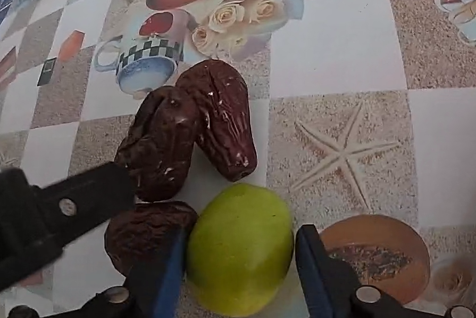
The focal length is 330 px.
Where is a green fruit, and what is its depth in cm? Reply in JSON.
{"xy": [240, 241], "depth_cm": 10.3}
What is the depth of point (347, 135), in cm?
13.3
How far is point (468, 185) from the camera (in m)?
0.107
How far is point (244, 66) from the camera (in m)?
0.161
